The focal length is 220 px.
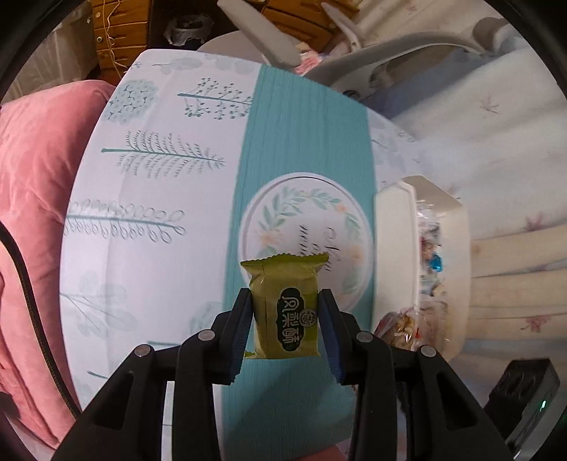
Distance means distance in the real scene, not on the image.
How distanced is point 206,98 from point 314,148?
0.177m

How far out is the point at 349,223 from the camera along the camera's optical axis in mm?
314

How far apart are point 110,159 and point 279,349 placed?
0.271m

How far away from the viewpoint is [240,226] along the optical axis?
9.74 inches

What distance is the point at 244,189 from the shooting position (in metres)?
0.254

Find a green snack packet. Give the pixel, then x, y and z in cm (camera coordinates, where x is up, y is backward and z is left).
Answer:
[285, 304], at (-3.4, -11.4, -0.2)

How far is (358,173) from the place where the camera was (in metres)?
0.336

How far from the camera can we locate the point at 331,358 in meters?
0.076

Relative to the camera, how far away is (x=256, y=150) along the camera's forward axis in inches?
10.52

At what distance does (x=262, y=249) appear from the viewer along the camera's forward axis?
0.837 feet

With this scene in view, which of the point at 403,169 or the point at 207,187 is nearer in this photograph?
the point at 207,187

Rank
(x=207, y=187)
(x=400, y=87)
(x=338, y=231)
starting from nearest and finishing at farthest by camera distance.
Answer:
1. (x=207, y=187)
2. (x=338, y=231)
3. (x=400, y=87)

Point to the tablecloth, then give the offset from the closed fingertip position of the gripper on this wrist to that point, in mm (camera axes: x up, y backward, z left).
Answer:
(304,134), offset (195, -171, -34)

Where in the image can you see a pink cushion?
(35, 177)

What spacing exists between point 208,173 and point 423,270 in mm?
408

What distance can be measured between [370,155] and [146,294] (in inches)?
16.08

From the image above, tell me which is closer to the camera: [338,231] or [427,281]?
[338,231]

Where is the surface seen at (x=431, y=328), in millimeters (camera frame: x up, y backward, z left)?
(-127, -244, -215)

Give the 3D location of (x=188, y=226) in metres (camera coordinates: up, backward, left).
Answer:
(0.016, -0.223, 0.103)

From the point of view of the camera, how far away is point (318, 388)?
0.857ft

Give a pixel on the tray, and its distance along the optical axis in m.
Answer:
[393, 248], 0.286 m
